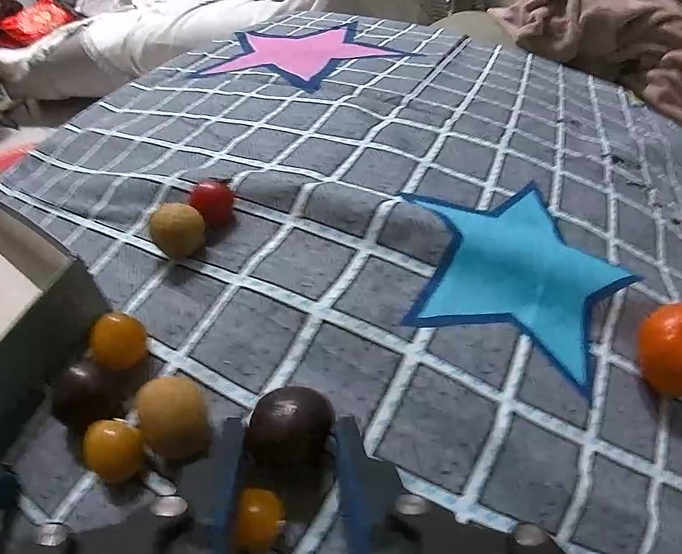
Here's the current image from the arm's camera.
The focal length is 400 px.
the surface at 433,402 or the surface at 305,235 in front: surface at 433,402
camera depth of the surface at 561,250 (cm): 17
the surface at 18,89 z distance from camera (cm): 165
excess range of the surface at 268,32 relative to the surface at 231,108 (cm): 14
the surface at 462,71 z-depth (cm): 34
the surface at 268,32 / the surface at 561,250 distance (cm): 43
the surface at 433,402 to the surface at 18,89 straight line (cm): 277
